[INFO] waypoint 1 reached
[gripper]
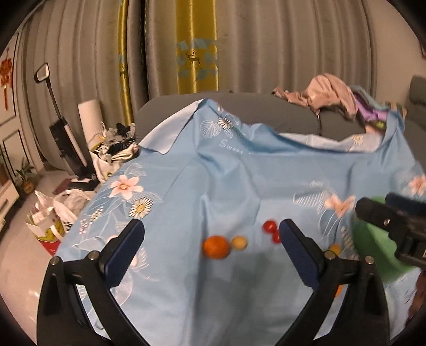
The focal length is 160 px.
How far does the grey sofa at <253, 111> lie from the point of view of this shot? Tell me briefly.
Maybe 55.1 cm.

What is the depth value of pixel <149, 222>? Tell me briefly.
Roughly 30.8 cm from the viewpoint.

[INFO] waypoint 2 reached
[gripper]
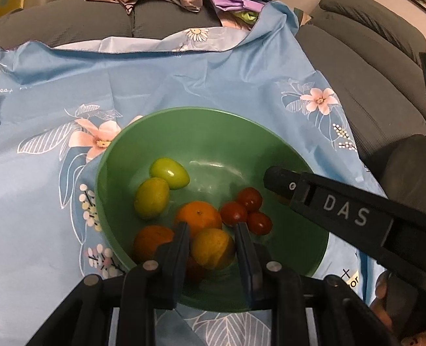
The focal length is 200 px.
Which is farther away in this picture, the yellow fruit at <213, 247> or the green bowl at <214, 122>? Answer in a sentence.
The green bowl is further.

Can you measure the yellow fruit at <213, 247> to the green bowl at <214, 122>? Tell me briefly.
Roughly 15.7 cm.

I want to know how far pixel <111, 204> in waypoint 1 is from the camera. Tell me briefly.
Depth: 34.1 cm.

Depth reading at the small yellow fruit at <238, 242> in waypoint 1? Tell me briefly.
Looks like 25.5 cm.

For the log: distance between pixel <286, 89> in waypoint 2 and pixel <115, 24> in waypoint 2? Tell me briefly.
roughly 50.8 cm

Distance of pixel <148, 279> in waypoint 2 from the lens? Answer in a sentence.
The depth is 6.8 cm.

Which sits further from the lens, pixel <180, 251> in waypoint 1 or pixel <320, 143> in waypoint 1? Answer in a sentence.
Pixel <320, 143> in waypoint 1 is further.

